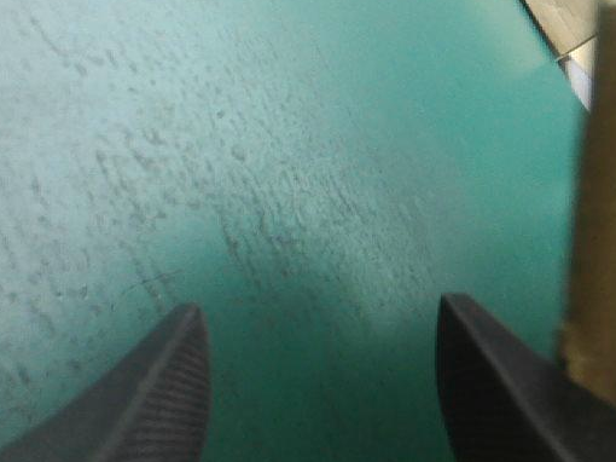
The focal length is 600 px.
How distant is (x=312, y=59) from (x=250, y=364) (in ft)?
0.730

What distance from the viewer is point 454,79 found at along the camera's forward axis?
1.791 ft

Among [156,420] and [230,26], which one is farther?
[230,26]

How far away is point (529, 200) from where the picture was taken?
0.550 m

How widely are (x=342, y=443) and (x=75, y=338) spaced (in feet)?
0.460

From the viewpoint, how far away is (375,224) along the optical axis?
0.385 meters

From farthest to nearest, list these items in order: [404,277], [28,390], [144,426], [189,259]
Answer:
[404,277] > [189,259] > [28,390] > [144,426]

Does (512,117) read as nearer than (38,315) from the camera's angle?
No

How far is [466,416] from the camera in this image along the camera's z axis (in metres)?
0.103

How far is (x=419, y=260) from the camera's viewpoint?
402mm

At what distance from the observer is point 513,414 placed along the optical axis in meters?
0.081

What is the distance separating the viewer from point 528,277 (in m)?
0.491

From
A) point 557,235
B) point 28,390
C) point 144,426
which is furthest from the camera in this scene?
point 557,235

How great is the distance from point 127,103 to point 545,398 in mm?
259

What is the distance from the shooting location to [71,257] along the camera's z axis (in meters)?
0.248

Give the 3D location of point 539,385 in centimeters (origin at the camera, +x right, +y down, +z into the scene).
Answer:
(3.2, 2.1, 8.4)

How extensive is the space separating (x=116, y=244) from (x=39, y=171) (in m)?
0.044

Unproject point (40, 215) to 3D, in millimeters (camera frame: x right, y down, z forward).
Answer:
(-108, -6, 246)

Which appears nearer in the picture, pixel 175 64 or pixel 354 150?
pixel 175 64

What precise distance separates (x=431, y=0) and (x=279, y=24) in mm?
246

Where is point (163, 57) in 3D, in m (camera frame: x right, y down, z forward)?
(-0.078, -0.094, 0.320)

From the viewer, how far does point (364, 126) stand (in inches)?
16.56

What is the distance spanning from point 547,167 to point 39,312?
20.50 inches
